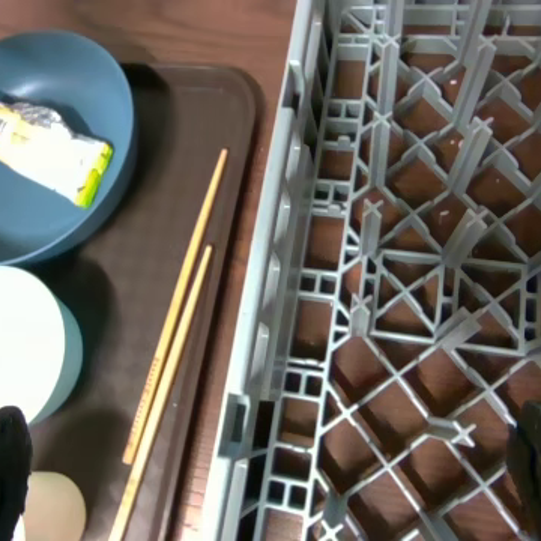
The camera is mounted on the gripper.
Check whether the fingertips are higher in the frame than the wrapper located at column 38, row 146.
no
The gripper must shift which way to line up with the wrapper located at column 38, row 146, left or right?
left
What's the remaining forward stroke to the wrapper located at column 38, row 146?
about 313 millimetres
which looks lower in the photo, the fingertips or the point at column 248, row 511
the point at column 248, row 511
